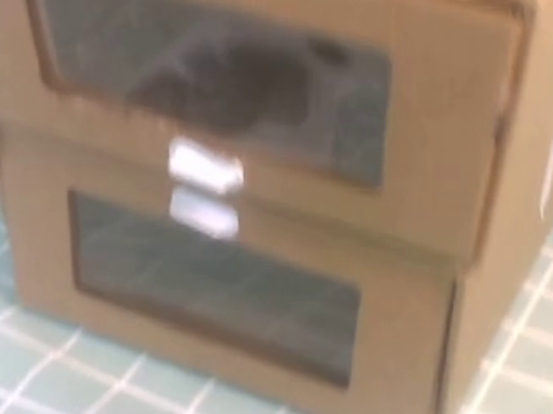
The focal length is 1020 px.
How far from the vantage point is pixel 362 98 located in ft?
1.460

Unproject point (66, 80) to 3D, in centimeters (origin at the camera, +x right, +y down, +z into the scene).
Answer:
(-10.5, -6.3, 52.6)

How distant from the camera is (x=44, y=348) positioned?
636 mm

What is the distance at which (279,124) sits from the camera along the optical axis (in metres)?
0.477

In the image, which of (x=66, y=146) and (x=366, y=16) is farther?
(x=66, y=146)

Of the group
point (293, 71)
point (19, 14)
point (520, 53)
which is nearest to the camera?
point (520, 53)

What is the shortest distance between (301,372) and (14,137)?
0.665 feet

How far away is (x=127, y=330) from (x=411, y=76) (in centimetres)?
27.5

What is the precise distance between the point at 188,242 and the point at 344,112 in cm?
14.2

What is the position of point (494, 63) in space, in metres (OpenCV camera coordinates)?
(0.085, -0.056, 0.403)

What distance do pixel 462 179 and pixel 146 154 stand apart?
16.9cm

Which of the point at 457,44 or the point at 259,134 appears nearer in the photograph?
the point at 457,44

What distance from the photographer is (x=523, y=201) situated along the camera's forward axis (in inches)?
20.60

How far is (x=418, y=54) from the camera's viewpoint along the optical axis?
0.417 metres

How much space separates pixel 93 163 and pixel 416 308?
0.617 feet

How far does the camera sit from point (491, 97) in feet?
1.352

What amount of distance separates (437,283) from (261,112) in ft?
0.379

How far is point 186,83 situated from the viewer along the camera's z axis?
1.612 feet

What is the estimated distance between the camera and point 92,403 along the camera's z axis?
60.0 centimetres

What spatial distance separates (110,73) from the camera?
51.0cm

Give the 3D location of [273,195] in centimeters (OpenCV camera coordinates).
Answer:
(-0.2, -0.6, 49.9)

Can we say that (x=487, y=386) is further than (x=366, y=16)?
Yes

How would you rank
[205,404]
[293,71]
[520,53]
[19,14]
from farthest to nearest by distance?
1. [205,404]
2. [19,14]
3. [293,71]
4. [520,53]
